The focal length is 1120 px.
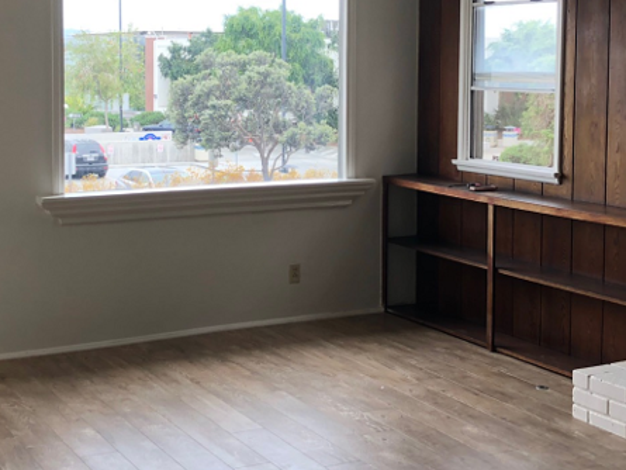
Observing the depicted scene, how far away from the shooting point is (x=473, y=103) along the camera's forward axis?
18.2 ft

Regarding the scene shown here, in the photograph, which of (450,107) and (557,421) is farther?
(450,107)

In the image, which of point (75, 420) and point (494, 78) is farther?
point (494, 78)

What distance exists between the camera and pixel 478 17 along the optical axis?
5.43 metres

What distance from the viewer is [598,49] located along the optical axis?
480 cm

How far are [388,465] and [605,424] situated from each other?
888 mm

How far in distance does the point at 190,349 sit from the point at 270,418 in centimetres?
111

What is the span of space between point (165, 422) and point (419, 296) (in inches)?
92.4

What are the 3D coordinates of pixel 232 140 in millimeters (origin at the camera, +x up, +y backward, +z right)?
(466, -5498, -395)

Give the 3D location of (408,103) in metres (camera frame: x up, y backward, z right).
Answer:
(0.69, -5.92, 0.50)

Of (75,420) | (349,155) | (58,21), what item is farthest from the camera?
(349,155)

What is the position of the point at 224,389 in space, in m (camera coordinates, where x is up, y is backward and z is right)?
(-0.62, -4.52, -0.36)

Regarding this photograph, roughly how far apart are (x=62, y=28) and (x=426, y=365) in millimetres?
2177

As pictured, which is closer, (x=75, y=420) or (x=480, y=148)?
(x=75, y=420)

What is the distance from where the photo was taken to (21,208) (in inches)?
192

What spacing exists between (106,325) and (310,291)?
1138 millimetres

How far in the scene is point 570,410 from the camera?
14.1 ft

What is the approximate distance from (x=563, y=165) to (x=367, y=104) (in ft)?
3.85

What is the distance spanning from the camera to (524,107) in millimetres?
5248

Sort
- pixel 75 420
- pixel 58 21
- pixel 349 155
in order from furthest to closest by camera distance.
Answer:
pixel 349 155
pixel 58 21
pixel 75 420

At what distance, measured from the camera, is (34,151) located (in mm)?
4885

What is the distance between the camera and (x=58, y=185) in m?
4.96

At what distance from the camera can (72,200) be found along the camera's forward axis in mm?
4927
